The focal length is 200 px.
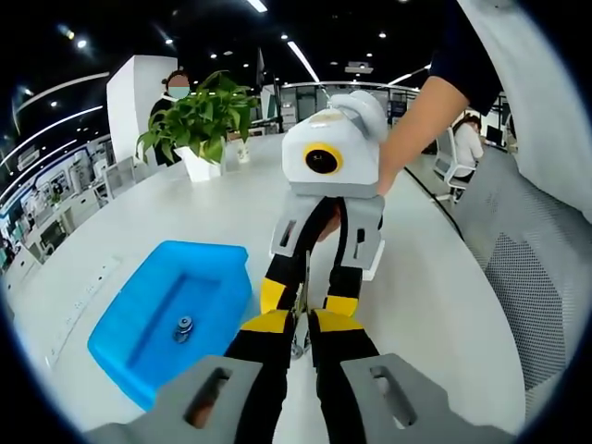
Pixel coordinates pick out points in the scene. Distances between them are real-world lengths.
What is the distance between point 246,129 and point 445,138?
184.8cm

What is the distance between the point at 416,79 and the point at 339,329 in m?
6.95

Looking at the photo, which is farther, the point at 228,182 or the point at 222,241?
the point at 228,182

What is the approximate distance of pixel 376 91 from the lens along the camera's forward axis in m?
4.68

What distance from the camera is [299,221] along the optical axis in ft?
0.55

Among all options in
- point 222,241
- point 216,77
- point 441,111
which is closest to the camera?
point 441,111

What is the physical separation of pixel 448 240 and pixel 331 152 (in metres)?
0.24

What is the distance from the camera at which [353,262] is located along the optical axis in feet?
0.44

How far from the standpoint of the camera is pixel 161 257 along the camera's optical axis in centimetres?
18.5

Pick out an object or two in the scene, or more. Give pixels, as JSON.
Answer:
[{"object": "potted plant", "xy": [199, 120]}]

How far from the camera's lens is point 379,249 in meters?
0.14

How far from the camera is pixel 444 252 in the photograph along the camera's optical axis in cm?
21.4

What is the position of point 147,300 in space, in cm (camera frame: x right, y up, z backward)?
(-16.8, -8.5, -15.3)

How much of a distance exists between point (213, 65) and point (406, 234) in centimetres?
516.7

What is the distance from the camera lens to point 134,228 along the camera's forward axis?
33.5cm

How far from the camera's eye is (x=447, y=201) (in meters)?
1.81

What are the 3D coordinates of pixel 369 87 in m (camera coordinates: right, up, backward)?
(2.122, 4.160, -4.670)

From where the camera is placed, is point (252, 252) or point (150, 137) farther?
point (150, 137)
